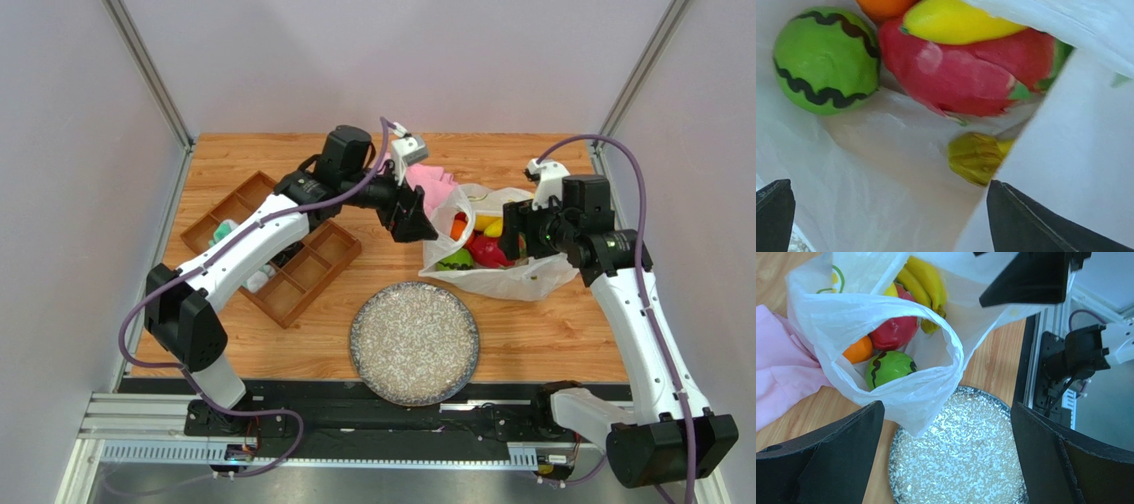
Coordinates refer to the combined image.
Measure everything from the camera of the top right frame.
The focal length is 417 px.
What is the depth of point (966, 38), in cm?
25.1
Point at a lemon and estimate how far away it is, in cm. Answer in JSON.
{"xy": [955, 21], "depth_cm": 24.2}
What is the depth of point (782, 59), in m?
0.297
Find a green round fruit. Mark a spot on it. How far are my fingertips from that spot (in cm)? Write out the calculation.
Where the fingertips would meet: pixel (890, 187), depth ≈ 14.9 cm
Green round fruit: pixel (826, 59), depth ≈ 28.9 cm
Forward = object depth − fingertip depth = 28.9 − 14.9 = 14.0 cm
Right of the fingertips ≈ -4.5 cm
Down from the fingertips ≈ -7.3 cm
Distance = √(forward² + right² + down²) = √(14.0² + (-4.5)² + (-7.3)²) = 16.4 cm
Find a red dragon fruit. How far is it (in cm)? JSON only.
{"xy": [969, 68], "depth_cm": 27.2}
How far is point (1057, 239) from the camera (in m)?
0.088
